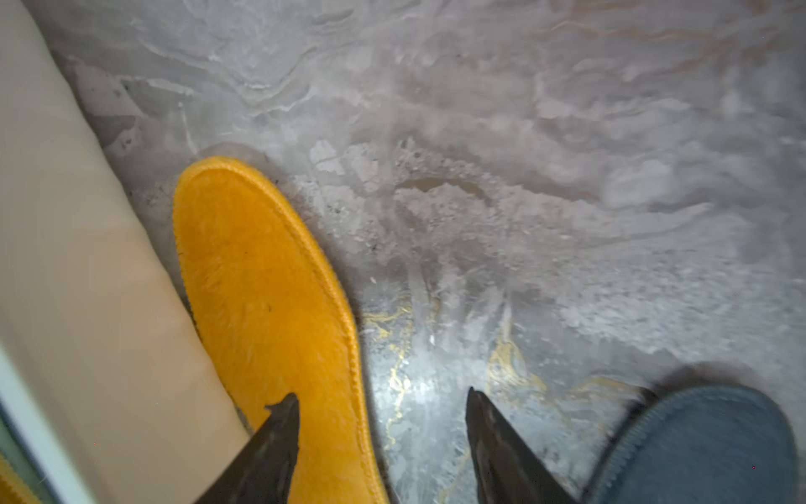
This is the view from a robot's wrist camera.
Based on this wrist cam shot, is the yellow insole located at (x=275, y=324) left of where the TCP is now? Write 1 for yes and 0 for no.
1

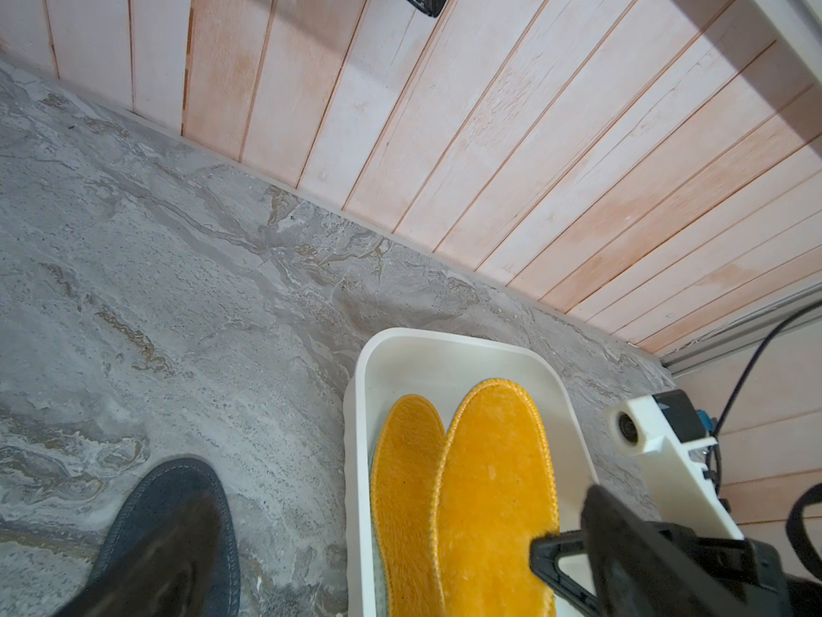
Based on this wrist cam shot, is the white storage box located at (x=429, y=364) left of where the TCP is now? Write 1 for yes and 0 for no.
0

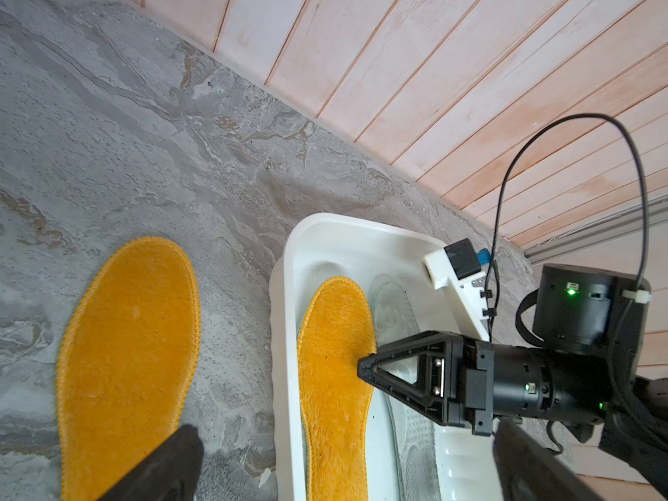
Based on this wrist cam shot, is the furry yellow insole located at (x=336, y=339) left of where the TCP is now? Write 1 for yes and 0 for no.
1

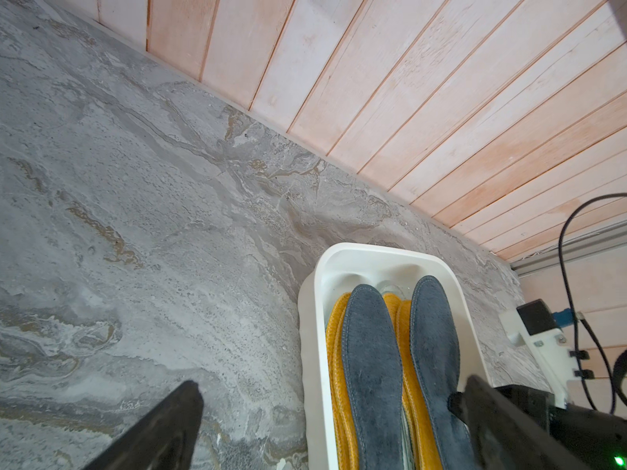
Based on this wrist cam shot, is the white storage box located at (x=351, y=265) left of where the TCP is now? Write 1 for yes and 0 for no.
0

